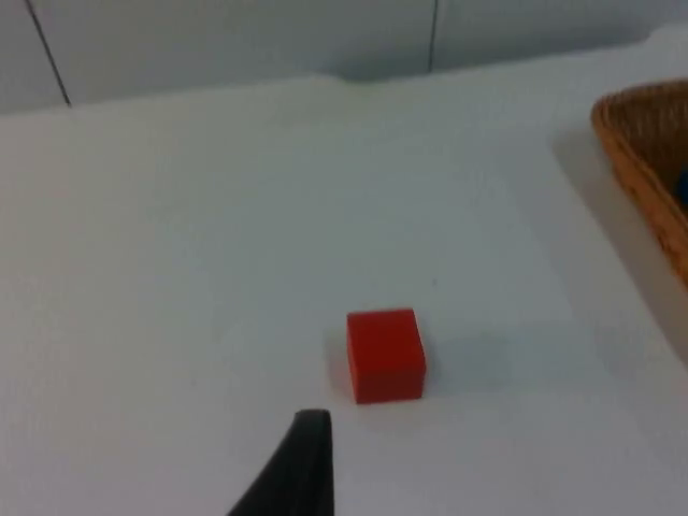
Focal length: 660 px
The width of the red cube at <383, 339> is 5.2 cm.
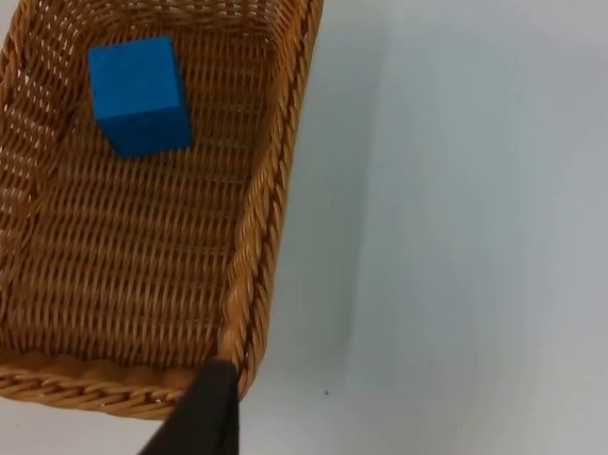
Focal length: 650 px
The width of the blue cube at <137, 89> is 5.4 cm.
